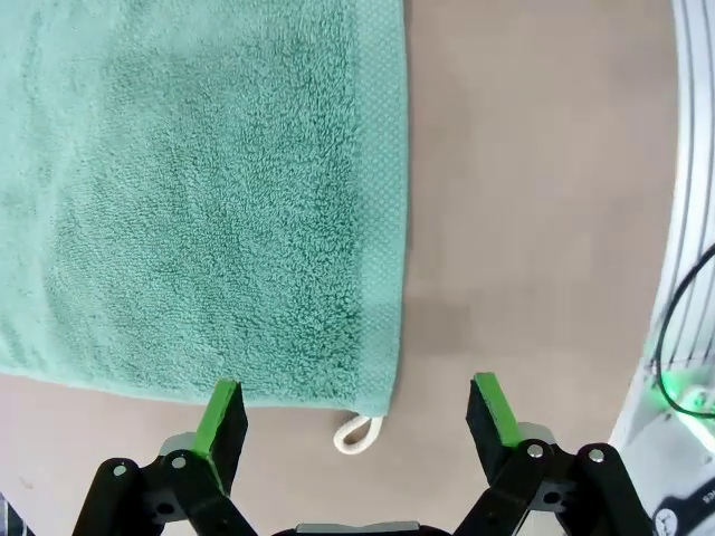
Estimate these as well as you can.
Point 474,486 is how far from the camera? 8 in
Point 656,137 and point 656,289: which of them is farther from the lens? point 656,289
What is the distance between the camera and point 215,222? 6 in
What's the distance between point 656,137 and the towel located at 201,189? 8 in
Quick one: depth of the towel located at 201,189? 6 in
